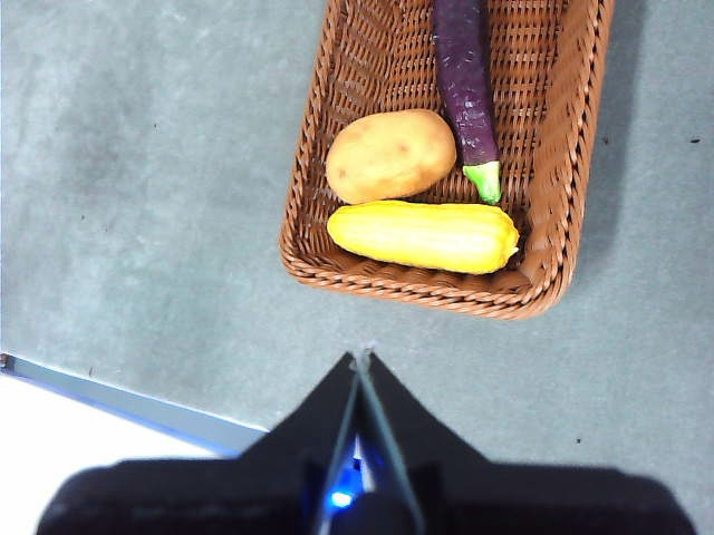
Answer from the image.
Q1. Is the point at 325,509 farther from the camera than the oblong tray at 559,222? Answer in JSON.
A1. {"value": false}

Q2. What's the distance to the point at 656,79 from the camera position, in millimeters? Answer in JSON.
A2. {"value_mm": 343}

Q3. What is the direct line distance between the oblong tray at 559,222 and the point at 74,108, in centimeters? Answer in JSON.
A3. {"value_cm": 52.9}

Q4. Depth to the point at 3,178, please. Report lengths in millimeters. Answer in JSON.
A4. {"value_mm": 579}

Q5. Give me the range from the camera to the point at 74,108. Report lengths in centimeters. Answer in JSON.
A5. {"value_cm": 55.5}

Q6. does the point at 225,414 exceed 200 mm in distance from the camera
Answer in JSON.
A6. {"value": true}

